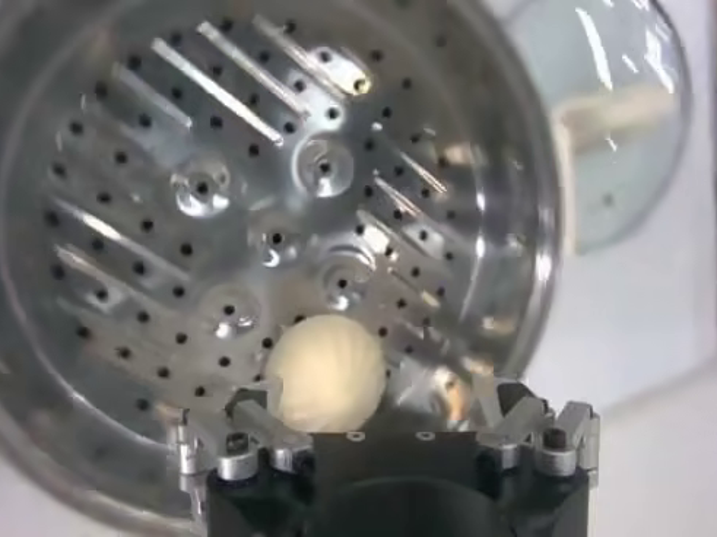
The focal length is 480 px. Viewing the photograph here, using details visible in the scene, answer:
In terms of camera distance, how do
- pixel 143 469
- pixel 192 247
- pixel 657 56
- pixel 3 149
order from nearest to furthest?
pixel 3 149
pixel 143 469
pixel 192 247
pixel 657 56

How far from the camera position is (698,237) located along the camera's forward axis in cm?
62.5

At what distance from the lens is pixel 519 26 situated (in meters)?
0.487

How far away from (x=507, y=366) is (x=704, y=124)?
0.519m

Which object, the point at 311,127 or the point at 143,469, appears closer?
the point at 143,469

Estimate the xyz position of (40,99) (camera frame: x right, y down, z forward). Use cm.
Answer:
(-15.3, -8.1, 22.9)

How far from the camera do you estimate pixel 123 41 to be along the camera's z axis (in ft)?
0.794

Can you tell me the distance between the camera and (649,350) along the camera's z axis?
2.056ft

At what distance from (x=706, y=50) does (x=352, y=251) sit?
0.561 metres

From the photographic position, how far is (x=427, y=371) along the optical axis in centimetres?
32.2

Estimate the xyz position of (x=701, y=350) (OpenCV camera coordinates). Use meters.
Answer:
(0.479, 0.115, 0.665)

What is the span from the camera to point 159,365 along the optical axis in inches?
10.94

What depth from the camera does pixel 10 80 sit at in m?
0.205

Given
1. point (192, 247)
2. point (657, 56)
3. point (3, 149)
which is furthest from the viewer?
point (657, 56)

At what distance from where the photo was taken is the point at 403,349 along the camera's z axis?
0.322 meters

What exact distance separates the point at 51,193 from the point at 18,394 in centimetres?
10.0

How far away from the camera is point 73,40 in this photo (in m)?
0.225

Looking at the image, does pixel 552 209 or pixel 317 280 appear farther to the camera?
pixel 317 280

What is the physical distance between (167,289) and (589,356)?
1.690 feet

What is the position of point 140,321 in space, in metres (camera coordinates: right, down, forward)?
(-0.124, 0.030, 0.272)

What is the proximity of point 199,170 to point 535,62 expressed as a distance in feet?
1.277

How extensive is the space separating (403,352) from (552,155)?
152mm

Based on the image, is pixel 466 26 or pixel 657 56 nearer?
pixel 466 26
